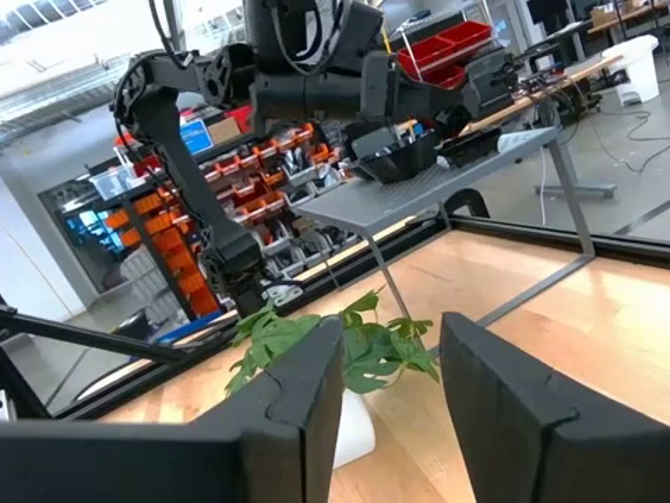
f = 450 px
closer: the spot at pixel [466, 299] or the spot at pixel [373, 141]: The spot at pixel [466, 299]
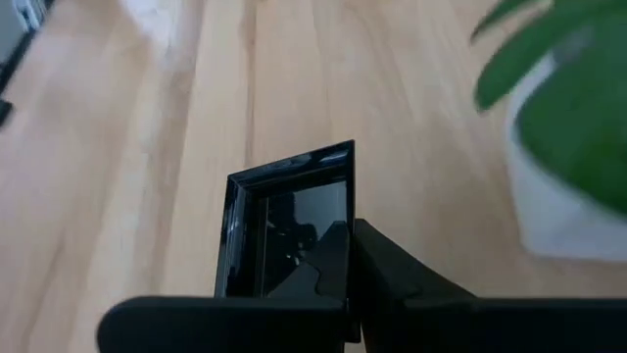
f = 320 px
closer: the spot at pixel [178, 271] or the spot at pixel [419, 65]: The spot at pixel [178, 271]
